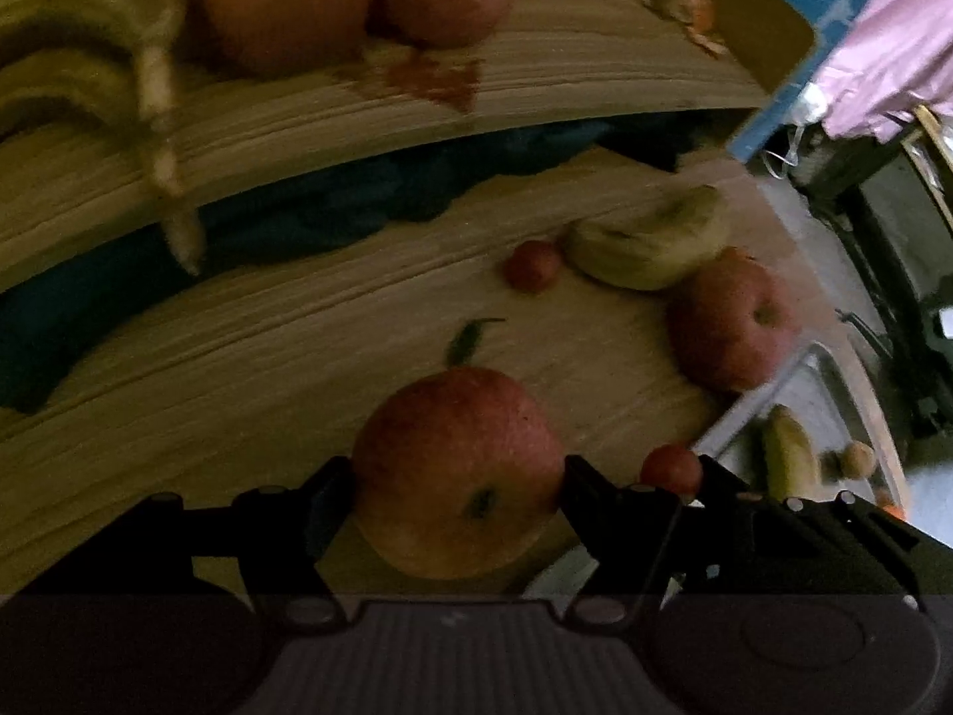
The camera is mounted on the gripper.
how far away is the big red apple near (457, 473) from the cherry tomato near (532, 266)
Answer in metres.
0.127 meters
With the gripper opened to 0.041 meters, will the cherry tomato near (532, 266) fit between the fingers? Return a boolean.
true
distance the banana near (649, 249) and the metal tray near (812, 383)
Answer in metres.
0.168 meters
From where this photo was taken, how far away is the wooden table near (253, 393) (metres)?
0.188 meters
